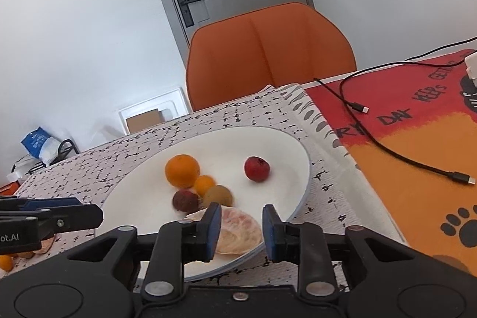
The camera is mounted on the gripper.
Operator: Where in 3D space is the small red apple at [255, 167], relative to the camera? Use the camera axes x right, y down, z forward and give the answer in centimeters.
Robot: (1.5, 2.2, 25.8)
